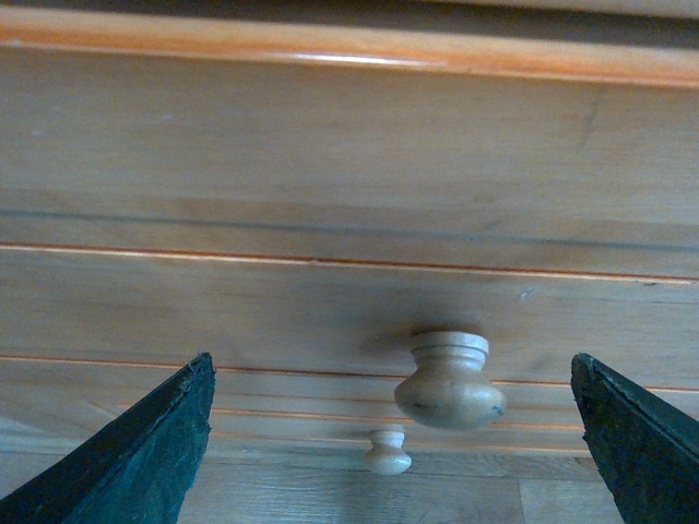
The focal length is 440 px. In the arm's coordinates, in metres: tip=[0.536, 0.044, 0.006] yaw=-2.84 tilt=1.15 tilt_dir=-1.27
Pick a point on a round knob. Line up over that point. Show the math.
Round knob: at (448, 380)
Spot straight below the gripper: (384, 364)
Gap right in the image ≈ 0.013 m
Gap up in the image ≈ -0.006 m
Image right, in the arm's axes = (cos(yaw), sin(yaw)) = (cos(-2.84), sin(-2.84)) = (-0.955, -0.297)
Image up, in the arm's axes = (-sin(yaw), cos(yaw)) = (0.297, -0.955)
Move = gap right · image right + gap up · image up = 0.013 · (-0.955, -0.297) + (-0.006) · (0.297, -0.955) = (-0.014, 0.002) m
Target = tip + move = (0.536, 0.044) + (-0.014, 0.002) = (0.522, 0.046) m
Length of the move = √((-0.014)² + 0.002²) = 0.014 m
Lined up to begin with (within 0.02 m)? 0.014 < 0.02, so yes
